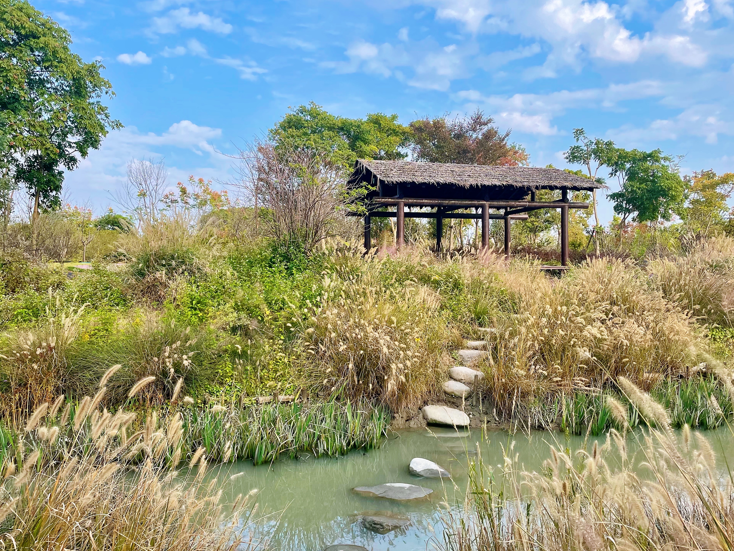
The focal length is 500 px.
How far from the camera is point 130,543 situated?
2.02 metres

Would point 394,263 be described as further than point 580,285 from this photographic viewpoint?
Yes

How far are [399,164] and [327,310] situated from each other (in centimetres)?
1025

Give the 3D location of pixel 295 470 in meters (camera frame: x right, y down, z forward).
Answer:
(-0.59, 1.63, 4.18)

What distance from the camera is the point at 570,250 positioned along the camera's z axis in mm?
19941

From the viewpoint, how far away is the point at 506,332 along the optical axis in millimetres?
5690

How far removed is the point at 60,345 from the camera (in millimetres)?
4747

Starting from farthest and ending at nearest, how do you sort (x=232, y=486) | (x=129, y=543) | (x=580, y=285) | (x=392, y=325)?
(x=580, y=285), (x=392, y=325), (x=232, y=486), (x=129, y=543)

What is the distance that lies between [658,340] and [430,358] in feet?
9.16

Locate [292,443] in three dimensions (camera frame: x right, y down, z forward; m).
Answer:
(-0.66, 1.49, 4.44)

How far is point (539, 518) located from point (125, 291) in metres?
7.43

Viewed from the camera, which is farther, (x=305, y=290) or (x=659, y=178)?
(x=659, y=178)

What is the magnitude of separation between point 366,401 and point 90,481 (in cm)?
318

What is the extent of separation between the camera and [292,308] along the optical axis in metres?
6.04

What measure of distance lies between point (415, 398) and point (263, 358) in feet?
5.53

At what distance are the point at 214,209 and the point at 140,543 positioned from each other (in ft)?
51.4

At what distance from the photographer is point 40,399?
4423 mm

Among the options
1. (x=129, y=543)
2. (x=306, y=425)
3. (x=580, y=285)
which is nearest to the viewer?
(x=129, y=543)

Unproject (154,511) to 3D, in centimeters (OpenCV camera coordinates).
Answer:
(-90, 100, 213)

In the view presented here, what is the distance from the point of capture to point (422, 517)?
3.33 metres

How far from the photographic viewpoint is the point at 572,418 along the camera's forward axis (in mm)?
5003

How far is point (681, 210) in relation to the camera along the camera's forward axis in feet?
78.6

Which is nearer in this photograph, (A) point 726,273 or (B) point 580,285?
(B) point 580,285
